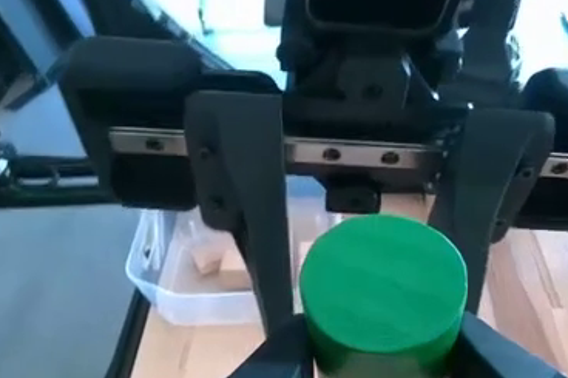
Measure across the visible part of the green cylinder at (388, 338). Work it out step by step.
Real size ≈ 2.5 cm
Edge pixels: (307, 318), (446, 353)
Size in the image = √((446 − 307)² + (353 − 318)²) = 143 px
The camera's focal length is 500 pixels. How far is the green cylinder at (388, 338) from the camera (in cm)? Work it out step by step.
Depth = focal length × real size / size in the image = 500 × 2.5 / 143 = 8.7 cm
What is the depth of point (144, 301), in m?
0.52
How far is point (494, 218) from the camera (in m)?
0.14
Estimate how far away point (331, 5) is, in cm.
15.6
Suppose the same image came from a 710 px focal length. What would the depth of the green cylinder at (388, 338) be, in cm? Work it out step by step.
Depth = focal length × real size / size in the image = 710 × 2.5 / 143 = 12.4 cm
